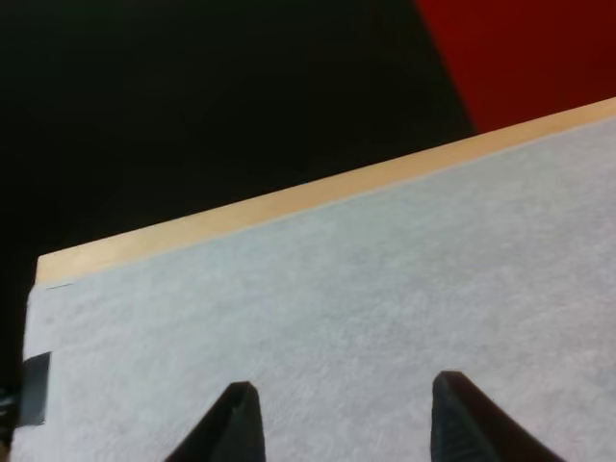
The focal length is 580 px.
The distance between the lens and the spot at pixel (327, 365) is 465 mm.
Looking through the camera, the spot at pixel (479, 33) is about 894 mm away.
Between the spot at pixel (9, 131) and the spot at pixel (583, 424), the object deeper in the scene is the spot at pixel (9, 131).
